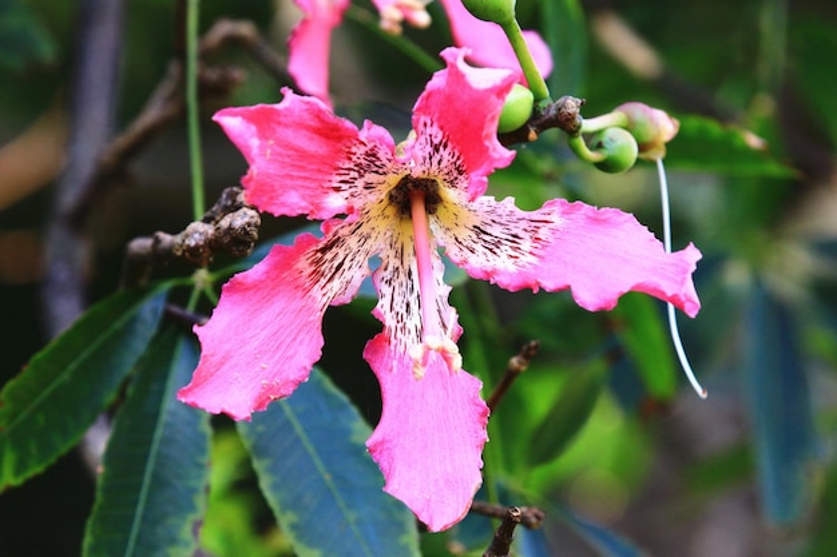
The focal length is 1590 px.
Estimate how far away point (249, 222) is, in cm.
36.6
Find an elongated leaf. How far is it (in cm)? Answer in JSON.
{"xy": [777, 409], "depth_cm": 63.3}
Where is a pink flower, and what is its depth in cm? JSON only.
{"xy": [407, 273], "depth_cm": 40.7}
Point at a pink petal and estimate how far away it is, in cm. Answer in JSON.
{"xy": [567, 251], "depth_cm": 39.1}
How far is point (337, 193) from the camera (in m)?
0.382
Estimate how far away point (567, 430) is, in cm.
52.2
